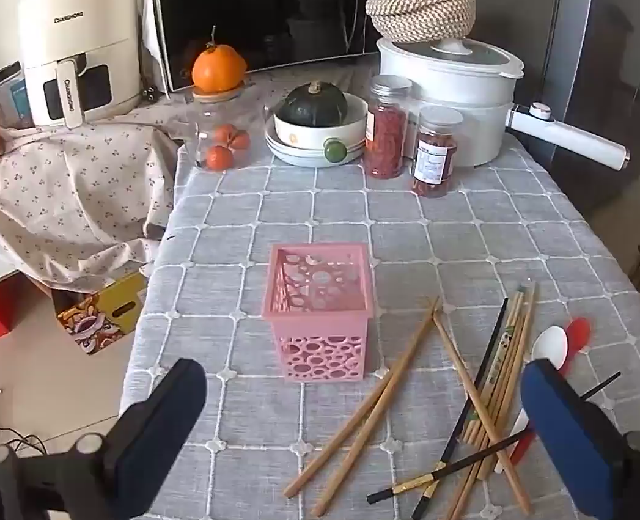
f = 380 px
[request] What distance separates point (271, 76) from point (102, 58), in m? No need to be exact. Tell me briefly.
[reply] The actual distance between point (271, 76) and point (102, 58) is close to 0.32 m.
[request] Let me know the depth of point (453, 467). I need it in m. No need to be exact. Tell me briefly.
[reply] The range from the camera to point (453, 467) is 0.24 m.
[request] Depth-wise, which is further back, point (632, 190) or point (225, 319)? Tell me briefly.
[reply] Comparing point (225, 319) and point (632, 190), the more distant object is point (632, 190).
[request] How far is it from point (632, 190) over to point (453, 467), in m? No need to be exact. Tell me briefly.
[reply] Measured in 3D, the distance from point (632, 190) to point (453, 467) is 1.44 m.
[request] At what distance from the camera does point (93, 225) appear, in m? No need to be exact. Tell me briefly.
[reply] Point (93, 225) lies at roughly 0.60 m from the camera.
